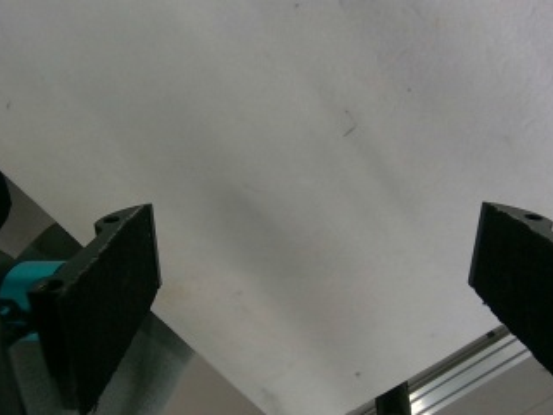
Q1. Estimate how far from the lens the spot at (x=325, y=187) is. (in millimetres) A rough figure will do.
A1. 139

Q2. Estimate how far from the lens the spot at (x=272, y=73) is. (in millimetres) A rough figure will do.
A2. 126

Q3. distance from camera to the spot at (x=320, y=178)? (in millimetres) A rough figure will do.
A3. 138

